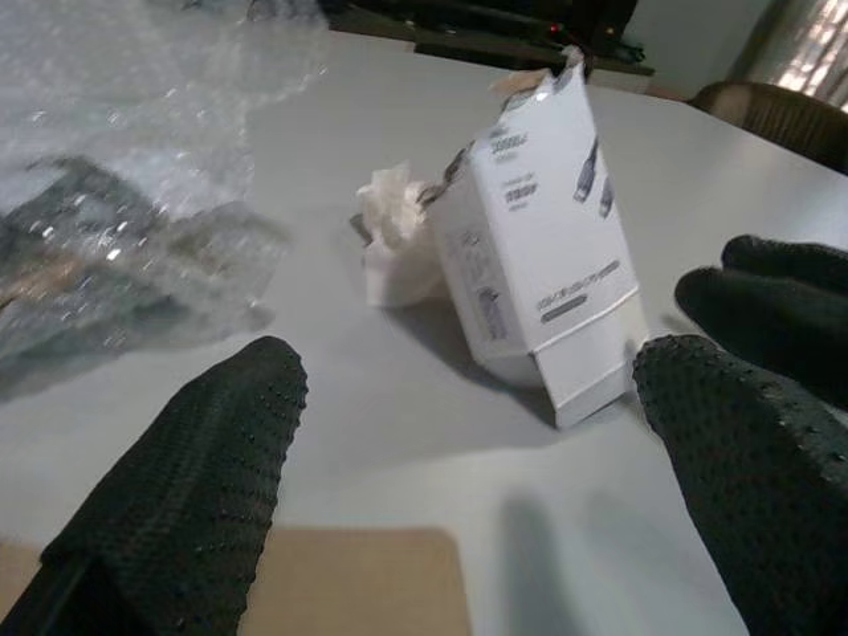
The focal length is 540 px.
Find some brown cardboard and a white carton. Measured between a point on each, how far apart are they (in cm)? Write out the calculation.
Brown cardboard: pixel (325, 582), depth ~ 11.8 cm
White carton: pixel (534, 255), depth ~ 17.5 cm
Difference in the image plane ~ 9.7 cm
Depth difference = 17.5 - 11.8 = 5.7 cm
Straight-line distance = sqrt(difference in the image plane**2 + depth difference**2) = sqrt(9.7**2 + 5.7**2) = 11.3 cm
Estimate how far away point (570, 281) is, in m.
0.183
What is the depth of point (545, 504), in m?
0.158
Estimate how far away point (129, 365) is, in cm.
15.9
